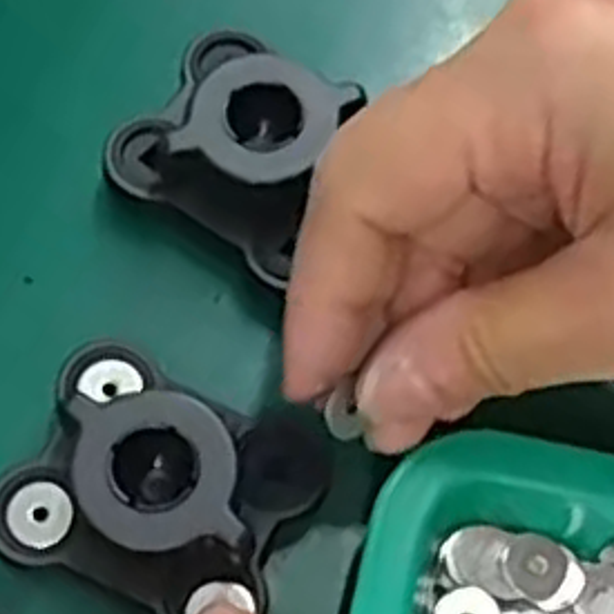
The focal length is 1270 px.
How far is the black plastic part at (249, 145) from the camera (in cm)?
28.1
